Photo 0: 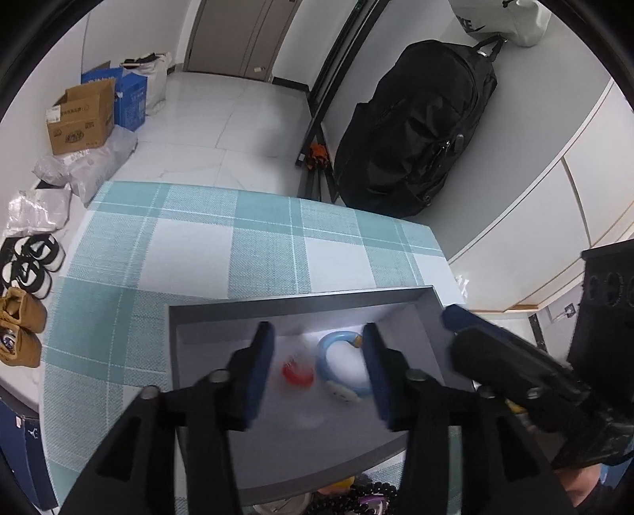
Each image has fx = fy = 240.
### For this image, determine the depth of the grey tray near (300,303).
~137 millimetres.

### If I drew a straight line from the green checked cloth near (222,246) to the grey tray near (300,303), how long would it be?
~105 millimetres.

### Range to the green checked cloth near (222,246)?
~201 millimetres.

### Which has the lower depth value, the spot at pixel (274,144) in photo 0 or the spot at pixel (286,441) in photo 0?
The spot at pixel (286,441) in photo 0.

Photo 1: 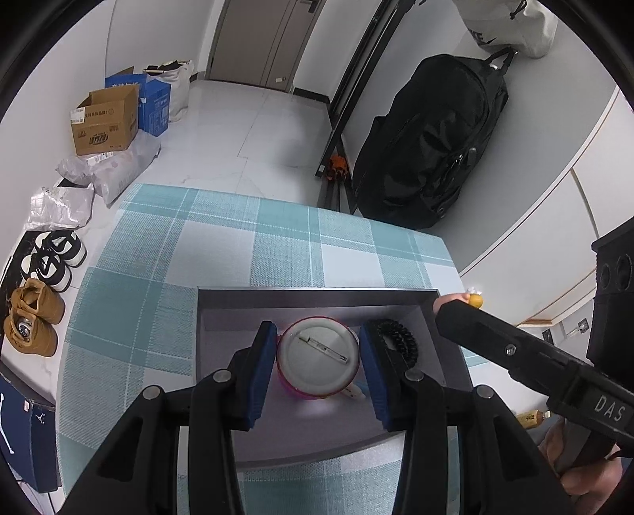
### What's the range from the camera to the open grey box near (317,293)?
~151 millimetres.

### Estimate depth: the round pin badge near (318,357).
~116 millimetres.

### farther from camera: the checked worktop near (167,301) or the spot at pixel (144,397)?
The checked worktop near (167,301).

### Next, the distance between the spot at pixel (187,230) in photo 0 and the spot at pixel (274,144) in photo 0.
~1115 millimetres.

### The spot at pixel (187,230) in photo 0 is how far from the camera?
~194 millimetres.

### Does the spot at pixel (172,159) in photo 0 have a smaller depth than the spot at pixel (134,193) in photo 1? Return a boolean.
False

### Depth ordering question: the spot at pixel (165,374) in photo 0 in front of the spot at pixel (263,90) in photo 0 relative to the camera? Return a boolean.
True

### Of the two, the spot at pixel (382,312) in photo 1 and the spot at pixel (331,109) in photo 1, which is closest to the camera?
The spot at pixel (382,312) in photo 1.

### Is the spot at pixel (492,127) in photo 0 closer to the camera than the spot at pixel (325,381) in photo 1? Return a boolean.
False

